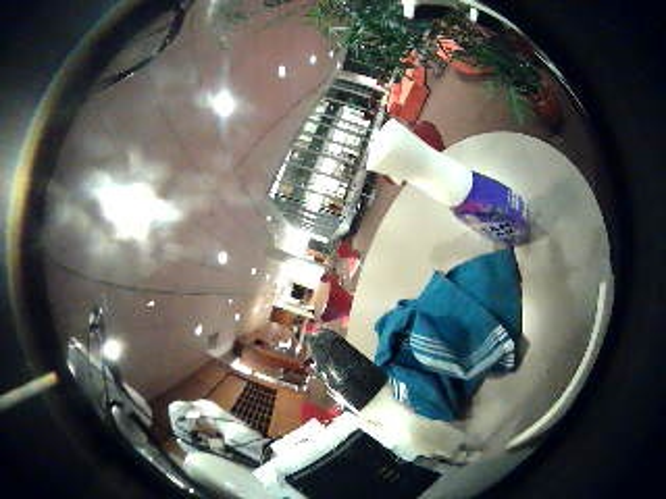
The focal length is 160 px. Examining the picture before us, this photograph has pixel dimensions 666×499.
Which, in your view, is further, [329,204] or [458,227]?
[329,204]

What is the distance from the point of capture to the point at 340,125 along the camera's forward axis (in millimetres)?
4780

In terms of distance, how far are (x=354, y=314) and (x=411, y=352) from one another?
0.56 meters

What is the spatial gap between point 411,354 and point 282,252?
563.4cm

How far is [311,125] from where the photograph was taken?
4.73 meters

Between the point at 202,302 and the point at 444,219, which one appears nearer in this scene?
the point at 444,219

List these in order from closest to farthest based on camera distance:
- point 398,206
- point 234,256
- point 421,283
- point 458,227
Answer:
point 458,227 → point 421,283 → point 398,206 → point 234,256

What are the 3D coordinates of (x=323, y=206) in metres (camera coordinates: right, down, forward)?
(-0.250, -1.234, 5.049)

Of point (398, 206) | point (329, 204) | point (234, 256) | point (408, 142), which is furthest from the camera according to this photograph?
point (329, 204)

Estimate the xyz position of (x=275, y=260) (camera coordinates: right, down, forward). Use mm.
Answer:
(-2038, 591, 5615)

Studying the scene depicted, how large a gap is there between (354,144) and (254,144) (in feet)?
11.60

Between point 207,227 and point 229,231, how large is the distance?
0.72 metres

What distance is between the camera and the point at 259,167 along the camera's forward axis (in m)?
3.26

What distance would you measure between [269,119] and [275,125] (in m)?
0.34

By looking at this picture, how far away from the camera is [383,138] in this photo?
0.424 ft

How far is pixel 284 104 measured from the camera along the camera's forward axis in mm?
2895

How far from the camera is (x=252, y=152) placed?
110.40 inches

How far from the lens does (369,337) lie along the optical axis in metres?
0.52

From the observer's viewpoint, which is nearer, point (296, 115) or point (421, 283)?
point (421, 283)

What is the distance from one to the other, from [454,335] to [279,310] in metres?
6.34

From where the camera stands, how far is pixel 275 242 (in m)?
5.62

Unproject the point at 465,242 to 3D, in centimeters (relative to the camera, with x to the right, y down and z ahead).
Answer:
(27.2, -0.5, 26.1)

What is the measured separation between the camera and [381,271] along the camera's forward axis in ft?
2.09
